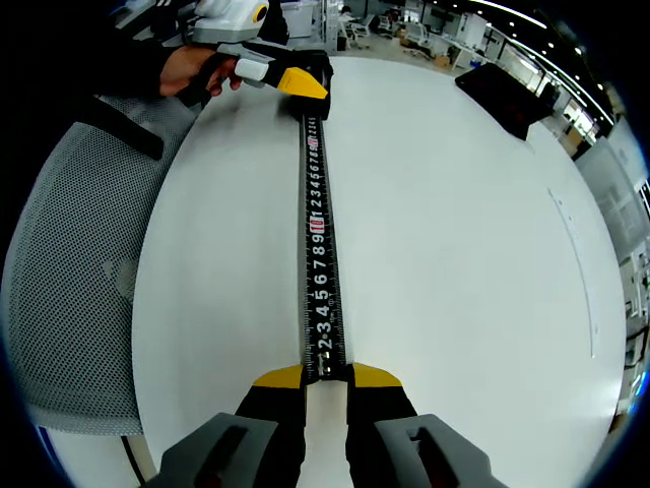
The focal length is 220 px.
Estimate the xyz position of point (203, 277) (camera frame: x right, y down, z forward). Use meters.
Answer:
(-0.096, 0.014, 0.148)

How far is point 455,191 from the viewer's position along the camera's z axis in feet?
0.592

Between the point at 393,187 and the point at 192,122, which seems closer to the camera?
the point at 393,187

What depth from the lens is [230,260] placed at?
0.502 ft

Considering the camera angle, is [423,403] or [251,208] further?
[251,208]

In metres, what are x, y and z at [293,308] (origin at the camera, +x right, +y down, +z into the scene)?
(-0.023, 0.034, 0.141)

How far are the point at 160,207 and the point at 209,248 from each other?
9.5 centimetres

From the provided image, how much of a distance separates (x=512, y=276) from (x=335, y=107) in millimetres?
284

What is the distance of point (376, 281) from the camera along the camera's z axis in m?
0.148

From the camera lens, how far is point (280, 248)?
15.7 cm

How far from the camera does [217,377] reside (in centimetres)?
12.1

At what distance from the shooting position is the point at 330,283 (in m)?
0.128

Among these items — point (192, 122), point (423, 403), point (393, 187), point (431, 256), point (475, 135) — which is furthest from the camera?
point (192, 122)

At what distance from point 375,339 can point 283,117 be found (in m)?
0.261

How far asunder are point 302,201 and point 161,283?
5.57 inches

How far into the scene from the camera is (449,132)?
0.720 ft

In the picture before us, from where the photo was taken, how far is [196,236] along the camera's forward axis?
161mm

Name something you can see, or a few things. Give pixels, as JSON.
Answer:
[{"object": "grey mesh chair", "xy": [71, 275]}]
